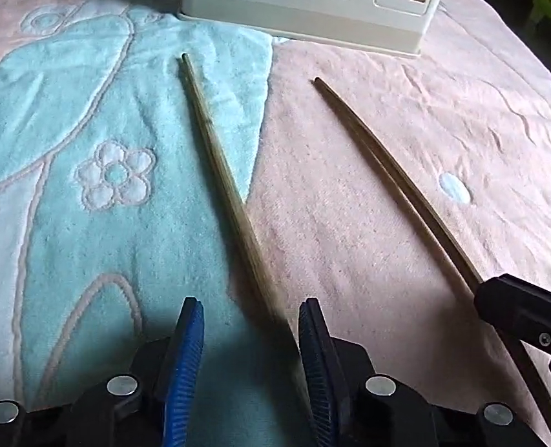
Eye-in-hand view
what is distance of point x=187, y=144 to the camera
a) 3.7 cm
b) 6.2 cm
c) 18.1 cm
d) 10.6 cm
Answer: c) 18.1 cm
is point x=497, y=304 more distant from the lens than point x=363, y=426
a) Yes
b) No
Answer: a) Yes
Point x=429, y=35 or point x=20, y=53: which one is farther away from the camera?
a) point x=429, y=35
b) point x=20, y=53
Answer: a) point x=429, y=35
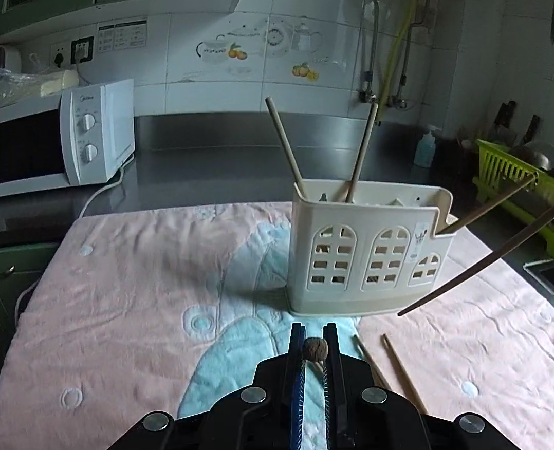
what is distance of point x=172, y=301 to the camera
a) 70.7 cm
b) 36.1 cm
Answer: b) 36.1 cm
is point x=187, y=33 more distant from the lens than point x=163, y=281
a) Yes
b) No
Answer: a) Yes
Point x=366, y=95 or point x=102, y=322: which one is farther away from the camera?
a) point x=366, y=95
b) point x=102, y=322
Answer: a) point x=366, y=95
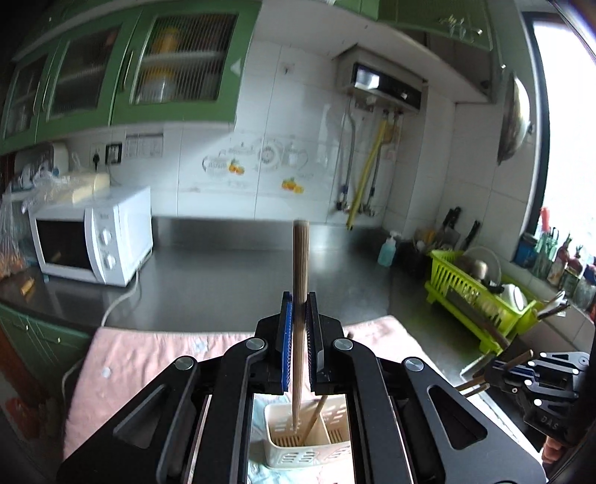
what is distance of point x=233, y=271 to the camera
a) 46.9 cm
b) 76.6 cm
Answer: b) 76.6 cm
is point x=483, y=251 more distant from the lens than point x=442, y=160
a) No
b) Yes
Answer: a) No
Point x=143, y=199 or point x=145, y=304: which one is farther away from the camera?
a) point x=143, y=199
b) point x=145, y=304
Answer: a) point x=143, y=199
